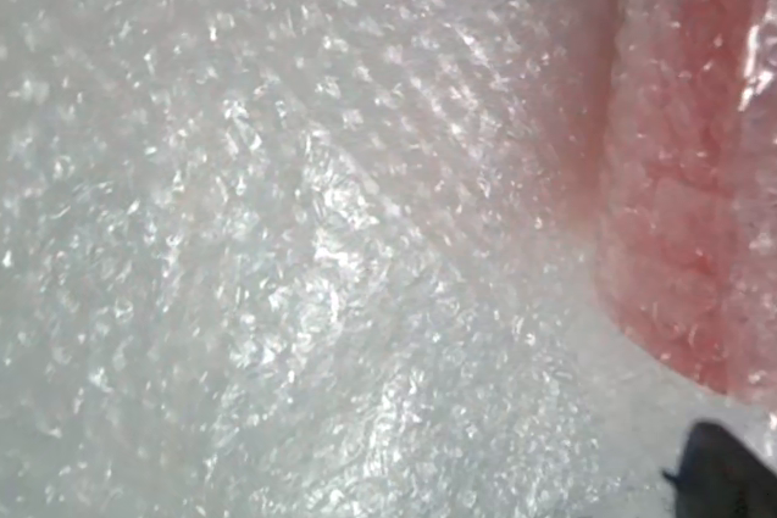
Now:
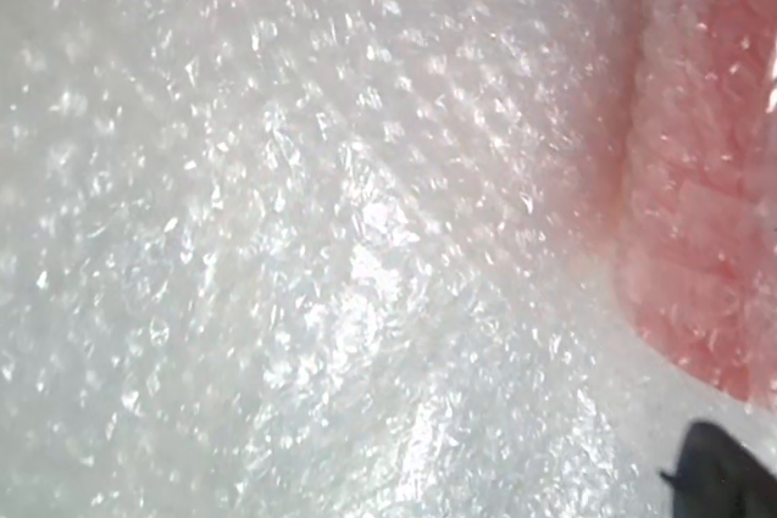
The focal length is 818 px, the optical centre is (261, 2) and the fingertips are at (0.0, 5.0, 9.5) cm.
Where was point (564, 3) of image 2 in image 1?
out of view
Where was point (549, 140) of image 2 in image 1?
[507, 128]
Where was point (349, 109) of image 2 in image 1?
[308, 97]
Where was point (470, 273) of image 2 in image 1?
[429, 255]
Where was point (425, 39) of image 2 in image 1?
[381, 30]
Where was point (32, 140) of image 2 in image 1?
out of view
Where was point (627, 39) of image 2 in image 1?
[592, 35]
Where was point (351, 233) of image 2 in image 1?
[313, 217]
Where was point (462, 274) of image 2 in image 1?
[422, 256]
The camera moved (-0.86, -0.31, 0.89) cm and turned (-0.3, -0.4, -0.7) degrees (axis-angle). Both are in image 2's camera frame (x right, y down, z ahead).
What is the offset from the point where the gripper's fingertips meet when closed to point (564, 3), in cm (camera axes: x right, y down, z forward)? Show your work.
Same point in image 1: out of view, so can't triangulate
Depth by eye ≈ 21.3 cm
Right of the camera = (x - centre x) · depth / focal length = (564 - 261) · 21.3 / 818 = 7.9 cm
Down from the camera = (y - centre y) · depth / focal length = (3 - 2) · 21.3 / 818 = 0.0 cm
Offset = (right, down, depth) - fingertips = (7.9, 0.0, 21.3) - (0.0, 5.0, 9.5) = (7.9, -5.0, 11.8) cm
Between the fingers? no
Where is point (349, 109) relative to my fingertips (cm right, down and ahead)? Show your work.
Same point in image 1: (308, 97)
Lens distortion: small
With the camera's turn undone = (308, 97) rotated by (0.3, 0.4, 0.7) degrees = (313, 93)
Disparity in x = 313 - 349 = -36 px
Pixels from centre = 313 - 261 = 52 px
Depth = (focal length · move right - pixels from centre · move ahead) / disparity = (818 · (-0.86) - 52 · 0.89) / (-36) = (-703.48 - 46.28) / (-36) = -749.76 / (-36) = 20.8 cm
Right of the camera ≈ 2.2 cm
Down from the camera ≈ 2.5 cm
Offset = (right, down, depth) - fingertips = (2.2, 2.5, 20.8) - (0.0, 5.0, 9.5) = (2.2, -2.5, 11.3) cm
Between the fingers? no
